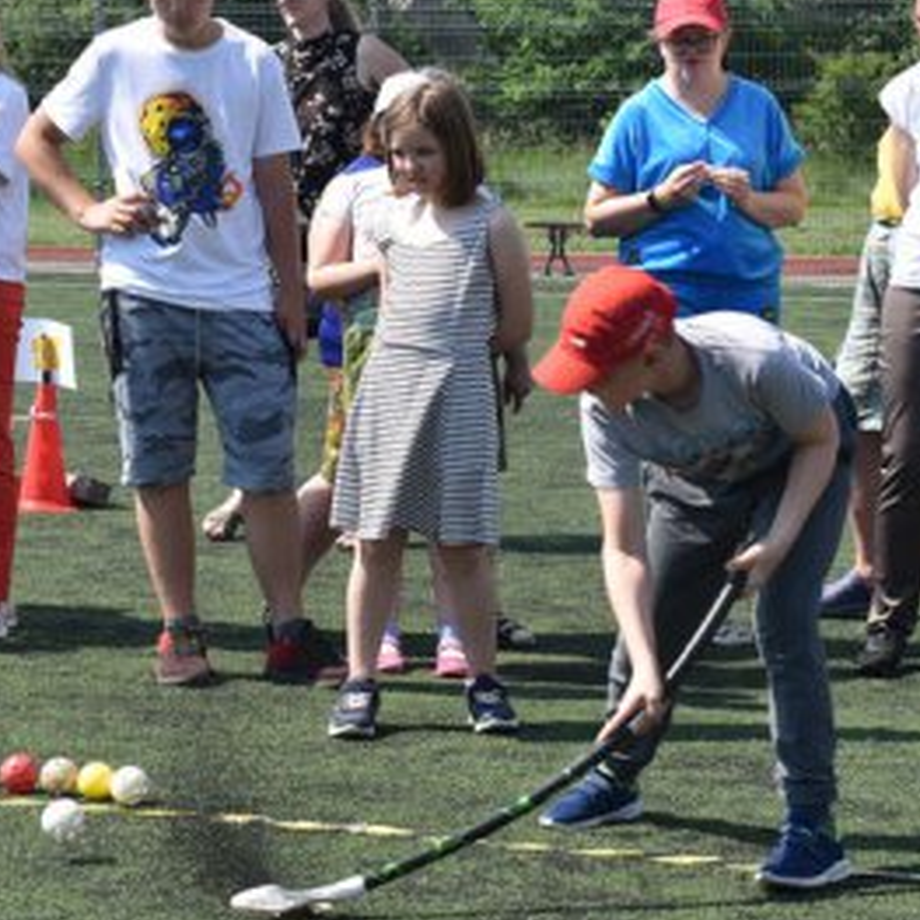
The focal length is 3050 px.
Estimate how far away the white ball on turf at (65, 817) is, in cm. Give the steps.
Edge pixels: (39, 820), (85, 820)
Actual span ≈ 9.0 cm
Span in the image = 85 − 39 = 46 px
Distance from the camera = focal length × actual span ÷ span in the image = 3050 × 9.0 ÷ 46 = 596.7 cm
